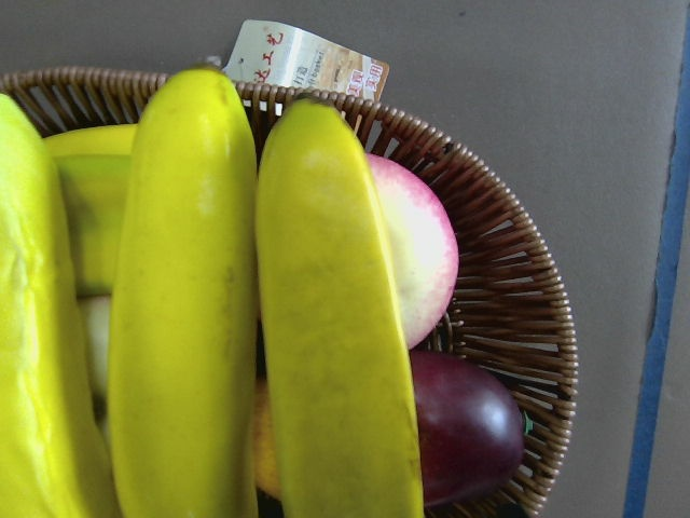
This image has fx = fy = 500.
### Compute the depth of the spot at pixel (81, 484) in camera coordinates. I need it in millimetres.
roughly 142 mm

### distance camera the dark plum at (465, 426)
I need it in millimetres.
roughly 182 mm

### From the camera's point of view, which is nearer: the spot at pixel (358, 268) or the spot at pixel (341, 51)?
the spot at pixel (358, 268)

